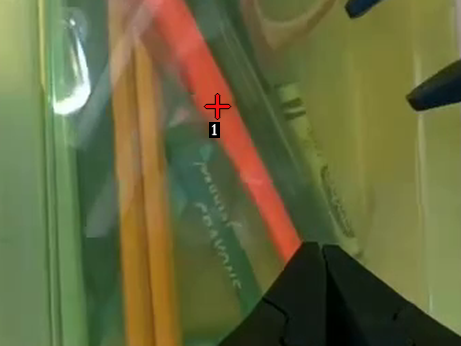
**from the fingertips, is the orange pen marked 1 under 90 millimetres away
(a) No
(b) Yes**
b

